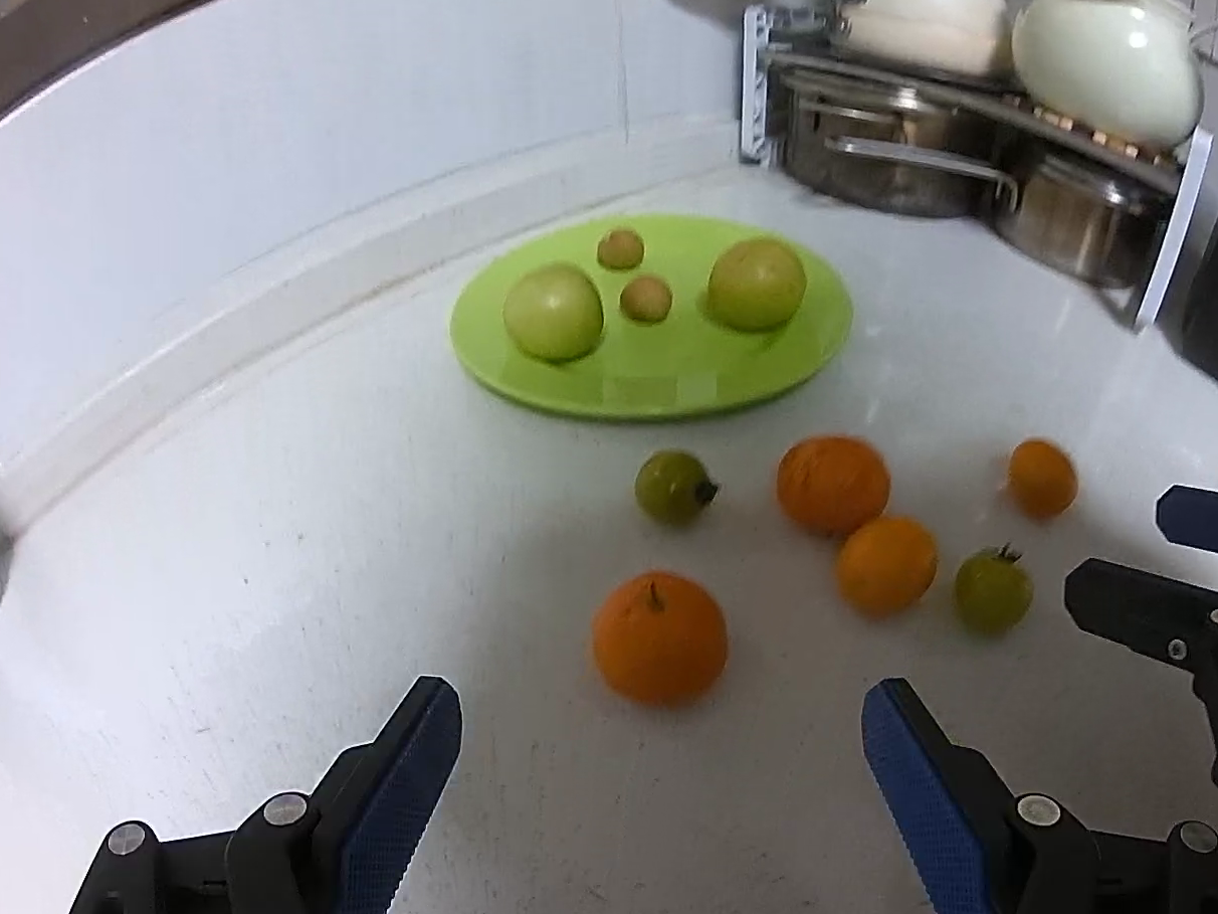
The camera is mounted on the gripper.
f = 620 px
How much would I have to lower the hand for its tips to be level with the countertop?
The tips are 6.3 centimeters up.
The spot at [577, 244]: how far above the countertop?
It's 1.7 centimeters up.
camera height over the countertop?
The camera is at 18.4 centimeters.
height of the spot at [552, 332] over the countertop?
It's 3.0 centimeters up.
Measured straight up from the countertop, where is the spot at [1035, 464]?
It's 2.4 centimeters up.
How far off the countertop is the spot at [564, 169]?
It's 4.2 centimeters up.
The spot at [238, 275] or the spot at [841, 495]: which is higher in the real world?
It's the spot at [238, 275].
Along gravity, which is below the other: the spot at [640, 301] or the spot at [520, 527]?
The spot at [520, 527] is lower.
